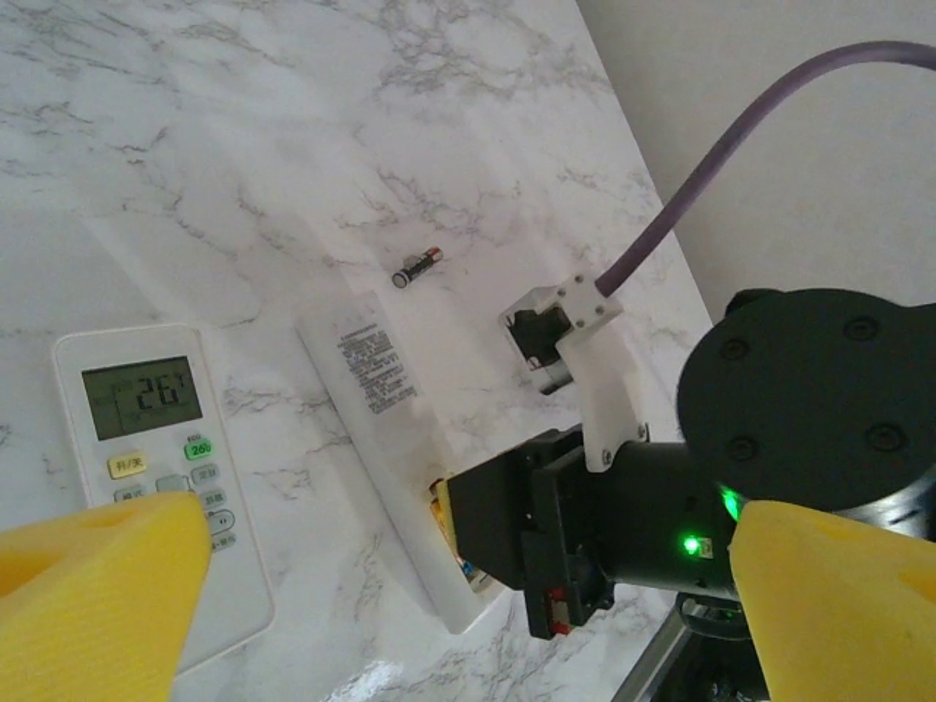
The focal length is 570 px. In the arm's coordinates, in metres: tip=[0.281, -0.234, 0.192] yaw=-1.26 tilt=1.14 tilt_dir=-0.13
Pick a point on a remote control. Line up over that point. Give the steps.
Remote control: at (382, 417)
Going straight down, the gripper lands at: (152, 573)
Error right in the picture ≈ 0.085 m
Error up in the picture ≈ 0.078 m
Picture right, in the arm's axes = (cos(yaw), sin(yaw)) = (cos(-1.26), sin(-1.26)) = (0.306, -0.952)
Picture up, in the arm's axes = (-sin(yaw), cos(yaw)) = (0.952, 0.306)
Move = error right · picture right + error up · picture up = 0.085 · (0.306, -0.952) + 0.078 · (0.952, 0.306) = (0.100, -0.057) m
Target = tip + move = (0.281, -0.234) + (0.100, -0.057) = (0.381, -0.291) m
Distance to move = √(0.100² + (-0.057)²) = 0.115 m
Already lined up (within 0.02 m)? 0.115 ≥ 0.02, so no
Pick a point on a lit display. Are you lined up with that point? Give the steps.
Lit display: at (142, 397)
Going straight down, the gripper lands at: (152, 573)
Error right in the picture ≈ -0.023 m
Error up in the picture ≈ 0.062 m
Picture right, in the arm's axes = (cos(yaw), sin(yaw)) = (cos(-1.26), sin(-1.26)) = (0.306, -0.952)
Picture up, in the arm's axes = (-sin(yaw), cos(yaw)) = (0.952, 0.306)
Move = error right · picture right + error up · picture up = -0.023 · (0.306, -0.952) + 0.062 · (0.952, 0.306) = (0.052, 0.041) m
Target = tip + move = (0.281, -0.234) + (0.052, 0.041) = (0.333, -0.193) m
Distance to move = √(0.052² + 0.041²) = 0.066 m
Lined up (within 0.02 m)? 0.066 ≥ 0.02, so no
